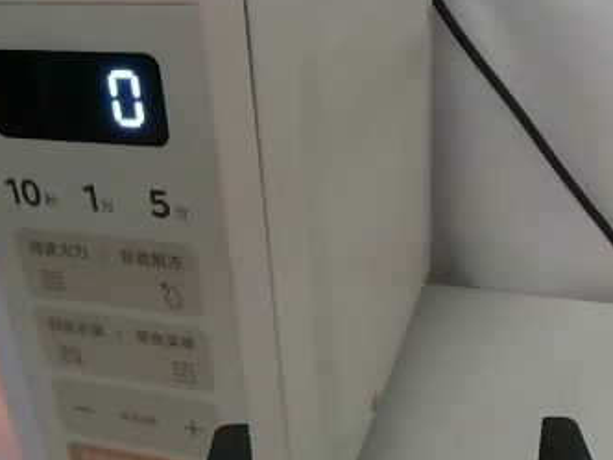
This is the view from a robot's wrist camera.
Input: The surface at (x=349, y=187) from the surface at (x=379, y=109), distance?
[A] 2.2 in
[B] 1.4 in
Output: A
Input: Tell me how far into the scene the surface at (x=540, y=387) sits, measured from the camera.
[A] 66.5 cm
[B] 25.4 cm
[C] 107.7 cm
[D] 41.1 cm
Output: D
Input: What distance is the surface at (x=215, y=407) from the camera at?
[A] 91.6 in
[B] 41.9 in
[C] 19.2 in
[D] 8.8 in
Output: D
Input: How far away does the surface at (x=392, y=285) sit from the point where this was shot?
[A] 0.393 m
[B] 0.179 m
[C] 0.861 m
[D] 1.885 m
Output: A
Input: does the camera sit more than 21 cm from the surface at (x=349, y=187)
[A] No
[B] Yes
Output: B
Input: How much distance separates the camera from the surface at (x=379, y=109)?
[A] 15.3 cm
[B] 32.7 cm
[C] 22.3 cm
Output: B
